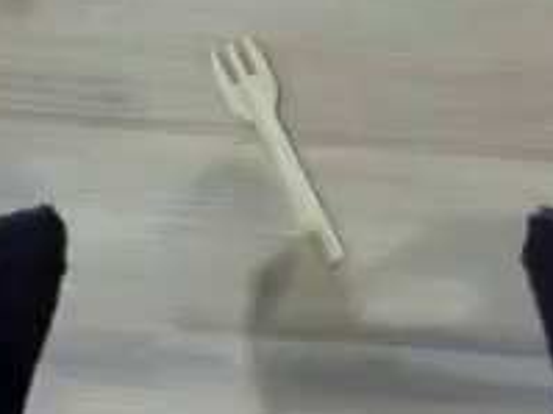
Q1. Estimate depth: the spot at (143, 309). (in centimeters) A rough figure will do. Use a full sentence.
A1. The photo places the spot at (143, 309) at a depth of 47 cm.

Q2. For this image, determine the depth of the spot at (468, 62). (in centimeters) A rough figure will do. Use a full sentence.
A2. The spot at (468, 62) sits 47 cm from the camera.

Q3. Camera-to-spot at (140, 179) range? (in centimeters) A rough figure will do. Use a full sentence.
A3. The scene depth at the spot at (140, 179) is 47 cm.

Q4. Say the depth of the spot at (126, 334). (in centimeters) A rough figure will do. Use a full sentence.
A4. From the lens, the spot at (126, 334) is about 47 cm away.

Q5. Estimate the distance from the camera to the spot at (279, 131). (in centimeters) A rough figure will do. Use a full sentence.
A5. The distance from the camera to the spot at (279, 131) is 46 cm.

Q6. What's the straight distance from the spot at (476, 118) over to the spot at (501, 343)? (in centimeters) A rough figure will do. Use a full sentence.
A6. A string stretched from the spot at (476, 118) to the spot at (501, 343) would measure 10 cm.

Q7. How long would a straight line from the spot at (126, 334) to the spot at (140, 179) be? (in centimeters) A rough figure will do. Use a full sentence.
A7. In the real scene, the spot at (126, 334) and the spot at (140, 179) are separated by 7 cm, point to point.

